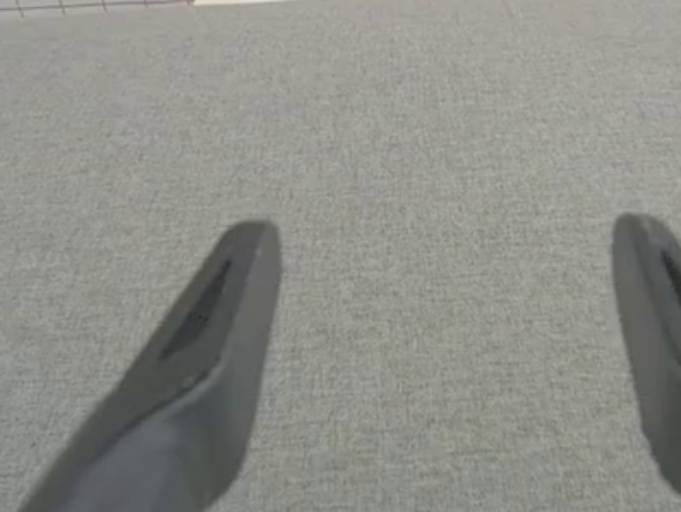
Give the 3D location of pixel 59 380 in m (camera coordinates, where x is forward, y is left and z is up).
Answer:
(0.261, 0.084, -0.036)

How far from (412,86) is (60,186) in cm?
14.9

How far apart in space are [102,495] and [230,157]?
26.6 centimetres

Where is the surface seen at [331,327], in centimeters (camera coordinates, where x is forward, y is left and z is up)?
(26.0, 0.2, -2.1)

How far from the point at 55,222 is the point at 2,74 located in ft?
0.471

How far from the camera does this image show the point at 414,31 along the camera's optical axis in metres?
0.406

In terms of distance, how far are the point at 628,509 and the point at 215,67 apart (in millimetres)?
274

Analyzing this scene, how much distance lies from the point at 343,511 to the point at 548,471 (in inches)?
2.10

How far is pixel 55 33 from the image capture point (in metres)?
0.456

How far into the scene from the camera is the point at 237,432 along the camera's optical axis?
9.0 centimetres

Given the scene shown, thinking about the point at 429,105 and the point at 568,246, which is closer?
the point at 568,246

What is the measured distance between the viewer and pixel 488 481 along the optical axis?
218 millimetres

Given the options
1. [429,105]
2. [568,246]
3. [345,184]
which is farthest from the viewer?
[429,105]

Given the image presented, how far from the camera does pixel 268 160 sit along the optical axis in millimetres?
328

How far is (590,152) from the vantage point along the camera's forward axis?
307mm

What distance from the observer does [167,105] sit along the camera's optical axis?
0.369m

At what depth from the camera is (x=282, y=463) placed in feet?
0.755

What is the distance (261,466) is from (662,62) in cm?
24.7

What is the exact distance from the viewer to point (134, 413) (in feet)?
0.262

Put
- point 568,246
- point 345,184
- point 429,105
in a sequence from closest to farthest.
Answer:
point 568,246
point 345,184
point 429,105

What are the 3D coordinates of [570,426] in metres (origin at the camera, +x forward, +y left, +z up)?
(0.224, -0.062, -0.045)
